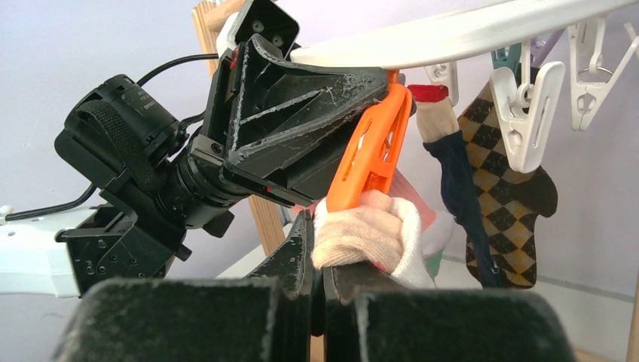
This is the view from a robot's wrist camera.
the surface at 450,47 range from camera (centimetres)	12.7
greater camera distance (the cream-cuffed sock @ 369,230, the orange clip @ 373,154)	orange clip
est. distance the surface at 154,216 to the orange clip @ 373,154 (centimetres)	18.3
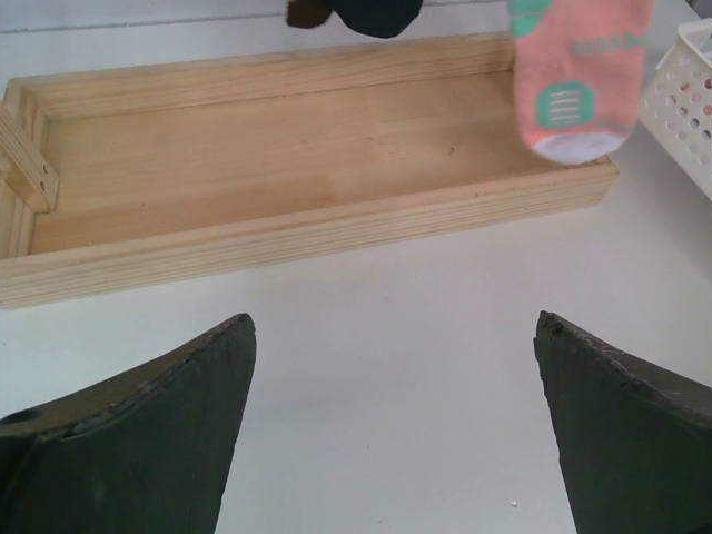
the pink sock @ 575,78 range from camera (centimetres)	33.8
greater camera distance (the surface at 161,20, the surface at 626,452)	surface at 161,20
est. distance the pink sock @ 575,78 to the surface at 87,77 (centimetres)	46.4
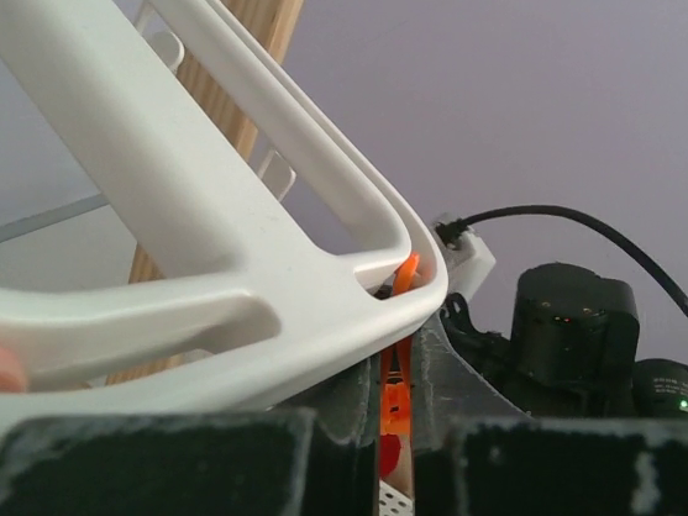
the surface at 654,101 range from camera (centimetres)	53.9
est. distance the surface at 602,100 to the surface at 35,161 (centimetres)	64.1
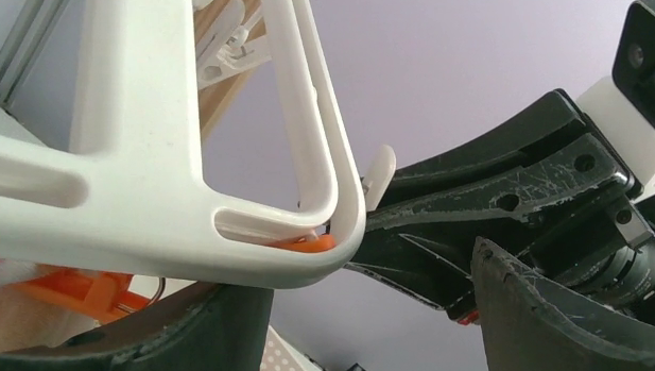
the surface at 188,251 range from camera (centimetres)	9.1
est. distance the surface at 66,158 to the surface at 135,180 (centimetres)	1.2
